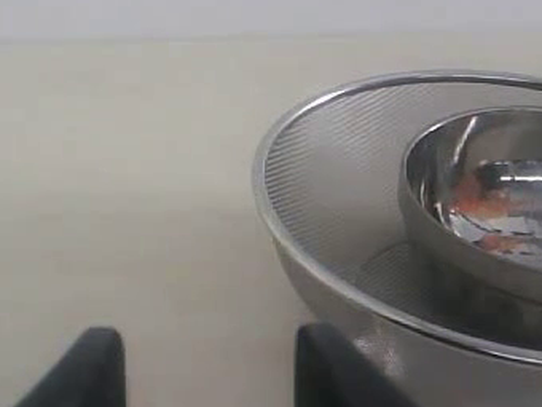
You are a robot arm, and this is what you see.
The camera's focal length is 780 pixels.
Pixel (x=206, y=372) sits 326 mm from the camera.
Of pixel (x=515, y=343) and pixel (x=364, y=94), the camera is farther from pixel (x=364, y=94).
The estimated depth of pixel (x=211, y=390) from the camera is 319 mm.
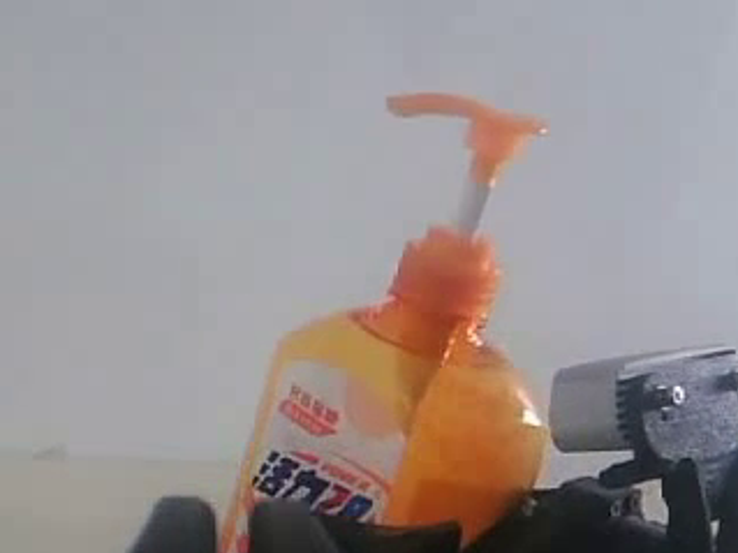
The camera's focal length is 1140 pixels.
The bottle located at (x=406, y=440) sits 323 mm from the camera.
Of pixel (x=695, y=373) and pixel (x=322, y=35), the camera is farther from pixel (x=322, y=35).
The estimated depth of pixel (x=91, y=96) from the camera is 609 mm.
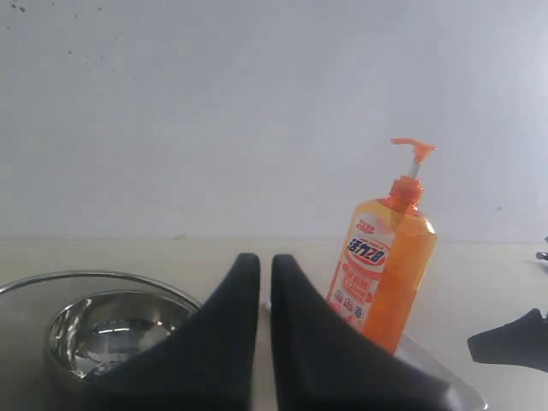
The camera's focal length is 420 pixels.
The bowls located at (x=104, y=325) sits 366 mm from the camera.
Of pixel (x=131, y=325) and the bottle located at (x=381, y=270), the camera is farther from the bottle located at (x=381, y=270).
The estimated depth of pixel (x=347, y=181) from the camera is 838 mm.
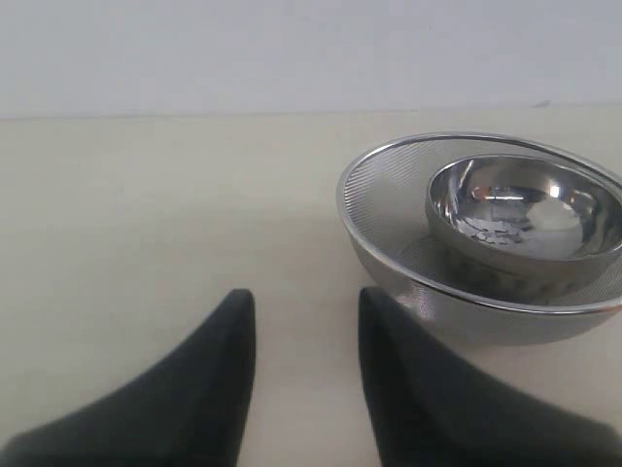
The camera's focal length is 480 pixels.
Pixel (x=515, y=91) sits 641 mm from the camera.
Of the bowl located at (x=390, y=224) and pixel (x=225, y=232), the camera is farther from pixel (x=225, y=232).
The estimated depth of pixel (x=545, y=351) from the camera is 299 mm.
